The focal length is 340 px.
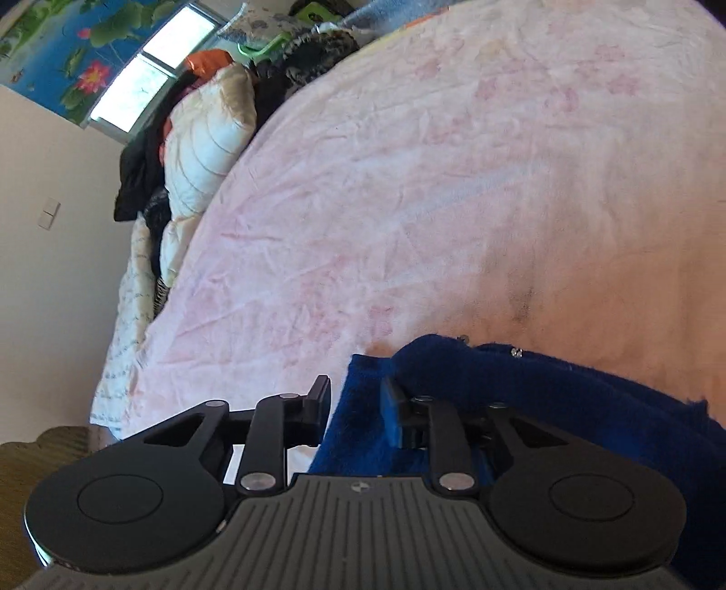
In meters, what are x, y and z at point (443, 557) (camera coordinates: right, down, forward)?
(0.013, 0.039, 0.040)

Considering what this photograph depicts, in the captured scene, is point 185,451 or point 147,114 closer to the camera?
point 185,451

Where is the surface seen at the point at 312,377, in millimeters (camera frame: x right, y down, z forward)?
(-32, 50, 227)

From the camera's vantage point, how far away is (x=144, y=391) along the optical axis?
20.25 inches

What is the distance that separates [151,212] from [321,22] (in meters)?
1.745

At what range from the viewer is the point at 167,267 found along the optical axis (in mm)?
703

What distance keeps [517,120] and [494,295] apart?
0.126 m

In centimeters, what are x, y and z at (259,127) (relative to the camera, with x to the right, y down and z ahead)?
(-18.6, -32.8, 54.7)

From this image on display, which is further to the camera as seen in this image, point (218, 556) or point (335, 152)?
point (335, 152)

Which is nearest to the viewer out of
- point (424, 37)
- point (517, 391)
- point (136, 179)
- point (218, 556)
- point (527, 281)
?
point (218, 556)

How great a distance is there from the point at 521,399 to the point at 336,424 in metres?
0.080

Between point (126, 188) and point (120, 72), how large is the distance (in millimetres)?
1337

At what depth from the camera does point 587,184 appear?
0.139m

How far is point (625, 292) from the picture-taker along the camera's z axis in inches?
4.32

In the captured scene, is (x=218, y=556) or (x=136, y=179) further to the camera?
(x=136, y=179)

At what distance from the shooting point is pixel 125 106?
56.91 inches

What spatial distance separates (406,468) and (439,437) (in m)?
0.061

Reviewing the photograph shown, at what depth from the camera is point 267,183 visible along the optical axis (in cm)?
40.9

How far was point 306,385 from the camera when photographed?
0.228 metres

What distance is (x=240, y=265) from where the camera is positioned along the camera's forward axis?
0.376m

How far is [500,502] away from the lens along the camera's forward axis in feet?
0.168

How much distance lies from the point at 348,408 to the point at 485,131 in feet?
0.638

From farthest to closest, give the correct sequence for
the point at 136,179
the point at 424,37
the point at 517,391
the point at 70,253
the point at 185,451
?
the point at 70,253 → the point at 136,179 → the point at 424,37 → the point at 517,391 → the point at 185,451
